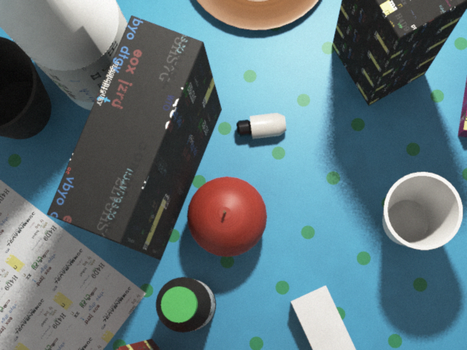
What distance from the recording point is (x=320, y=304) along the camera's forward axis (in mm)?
816

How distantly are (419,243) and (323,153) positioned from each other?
134mm

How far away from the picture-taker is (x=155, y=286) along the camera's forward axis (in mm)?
853

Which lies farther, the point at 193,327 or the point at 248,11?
the point at 248,11

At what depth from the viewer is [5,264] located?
2.833 ft

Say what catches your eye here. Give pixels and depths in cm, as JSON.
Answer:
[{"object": "cup", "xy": [422, 211], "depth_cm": 84.8}, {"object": "bottle", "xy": [185, 305], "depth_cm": 73.8}]

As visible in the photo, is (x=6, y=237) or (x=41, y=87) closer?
(x=41, y=87)

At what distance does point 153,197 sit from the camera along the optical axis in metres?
0.692

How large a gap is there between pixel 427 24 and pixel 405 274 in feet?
0.921

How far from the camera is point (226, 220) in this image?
0.790 m

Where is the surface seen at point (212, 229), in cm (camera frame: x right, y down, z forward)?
(-1.9, 4.9, 79.3)

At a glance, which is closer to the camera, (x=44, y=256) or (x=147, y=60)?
(x=147, y=60)

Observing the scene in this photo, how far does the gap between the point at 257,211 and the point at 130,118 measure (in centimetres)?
19.9

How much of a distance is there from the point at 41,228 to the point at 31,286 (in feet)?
0.188

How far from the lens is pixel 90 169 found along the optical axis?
0.641m

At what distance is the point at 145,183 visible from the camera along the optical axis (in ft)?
2.099

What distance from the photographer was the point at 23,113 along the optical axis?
77.7 cm

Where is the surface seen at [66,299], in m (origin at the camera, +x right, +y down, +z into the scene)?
(-0.164, 0.122, 0.856)
